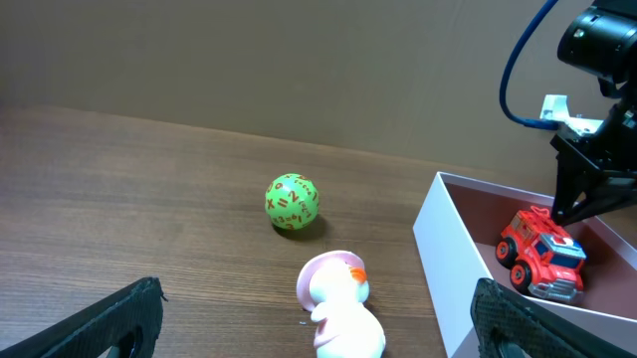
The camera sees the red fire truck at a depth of 354 mm.
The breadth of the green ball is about 59 mm.
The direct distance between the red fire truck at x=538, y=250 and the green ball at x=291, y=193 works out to 281 mm.
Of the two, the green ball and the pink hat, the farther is the green ball.
